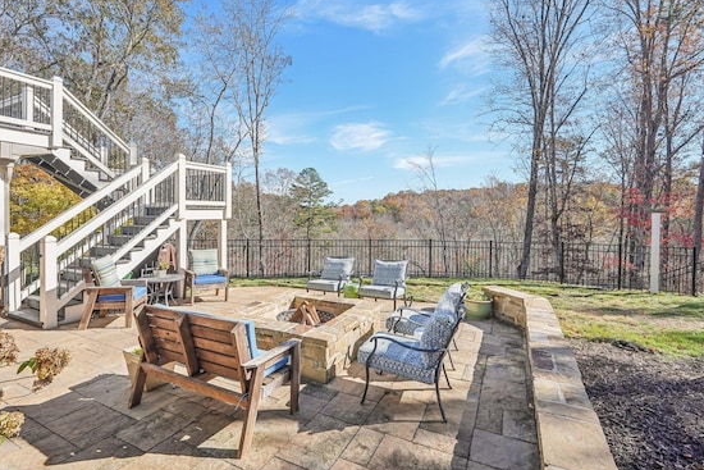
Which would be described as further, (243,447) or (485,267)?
(485,267)

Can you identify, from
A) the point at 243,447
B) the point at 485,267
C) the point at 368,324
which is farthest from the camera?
the point at 485,267

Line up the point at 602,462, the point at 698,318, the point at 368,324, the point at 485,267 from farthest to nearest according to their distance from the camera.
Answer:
the point at 485,267, the point at 698,318, the point at 368,324, the point at 602,462

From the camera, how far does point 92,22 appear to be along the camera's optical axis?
11683 millimetres

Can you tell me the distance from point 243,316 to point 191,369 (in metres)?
1.43

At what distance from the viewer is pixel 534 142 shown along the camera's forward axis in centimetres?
1109

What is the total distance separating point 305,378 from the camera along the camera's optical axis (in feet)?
10.8

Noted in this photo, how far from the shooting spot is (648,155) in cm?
1141

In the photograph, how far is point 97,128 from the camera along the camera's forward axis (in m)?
6.90

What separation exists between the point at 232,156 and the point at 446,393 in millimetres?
12675

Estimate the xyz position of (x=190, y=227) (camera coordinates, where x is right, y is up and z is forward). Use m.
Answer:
(-7.48, 0.37, 15.41)

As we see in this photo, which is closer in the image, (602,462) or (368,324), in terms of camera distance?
(602,462)

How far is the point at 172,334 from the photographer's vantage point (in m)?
2.48

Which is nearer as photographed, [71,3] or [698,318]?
[698,318]

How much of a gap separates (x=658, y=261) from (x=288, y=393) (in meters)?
8.65

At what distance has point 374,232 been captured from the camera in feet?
69.3

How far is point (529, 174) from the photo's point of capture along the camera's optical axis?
11186 mm

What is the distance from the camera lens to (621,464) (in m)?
2.15

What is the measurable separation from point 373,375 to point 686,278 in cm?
961

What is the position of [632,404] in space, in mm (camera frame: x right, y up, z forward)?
(2181, -1314, 2822)

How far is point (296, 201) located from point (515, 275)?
1237cm

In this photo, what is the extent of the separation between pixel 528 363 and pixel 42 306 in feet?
20.1

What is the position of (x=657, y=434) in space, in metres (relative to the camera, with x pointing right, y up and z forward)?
(2.04, -1.34, 2.45)
